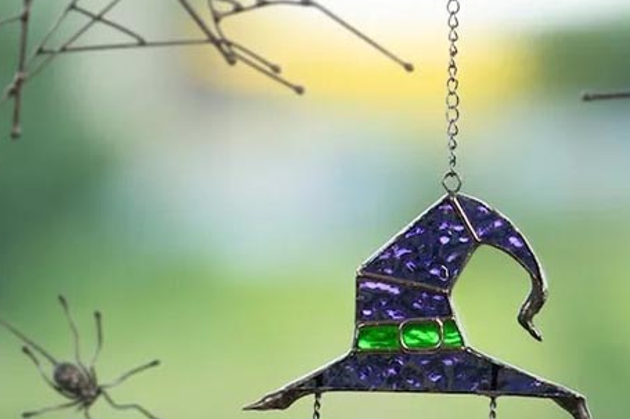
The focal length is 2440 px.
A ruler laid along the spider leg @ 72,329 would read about 3 centimetres.
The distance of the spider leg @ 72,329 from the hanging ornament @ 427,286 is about 14 centimetres.
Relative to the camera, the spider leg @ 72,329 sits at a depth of 80 centimetres.
